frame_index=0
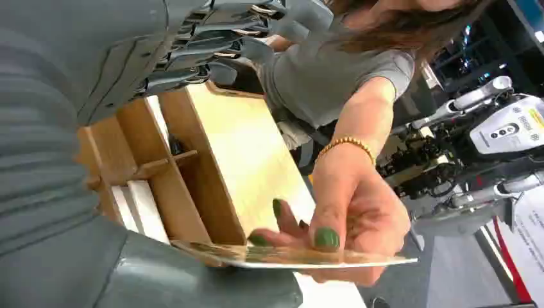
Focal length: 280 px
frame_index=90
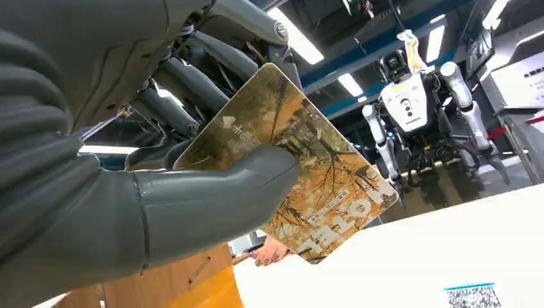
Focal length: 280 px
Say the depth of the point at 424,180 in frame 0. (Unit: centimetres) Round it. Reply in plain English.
The distance between the lens and the point at 424,180 in frame 0 is 193 cm.
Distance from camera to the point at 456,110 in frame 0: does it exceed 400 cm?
no
